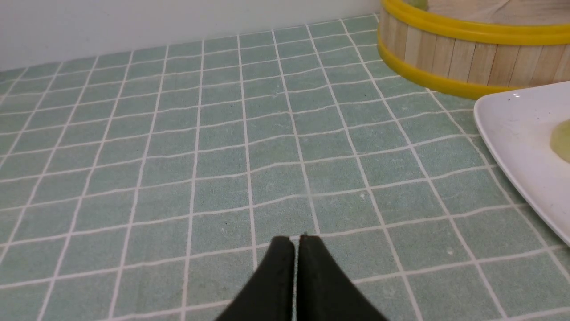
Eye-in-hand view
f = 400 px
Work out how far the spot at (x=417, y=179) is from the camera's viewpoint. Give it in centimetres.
Somewhere near 31.7 cm.
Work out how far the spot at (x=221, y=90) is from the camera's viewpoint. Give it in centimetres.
Somewhere near 44.1 cm.
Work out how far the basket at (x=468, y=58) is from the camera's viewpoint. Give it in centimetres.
Somewhere near 36.7 cm.
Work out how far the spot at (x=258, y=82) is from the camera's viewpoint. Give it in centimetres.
Somewhere near 44.9 cm.
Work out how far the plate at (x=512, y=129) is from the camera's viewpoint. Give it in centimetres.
Somewhere near 34.1 cm.
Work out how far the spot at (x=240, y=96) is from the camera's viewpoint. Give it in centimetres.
Somewhere near 43.1 cm.
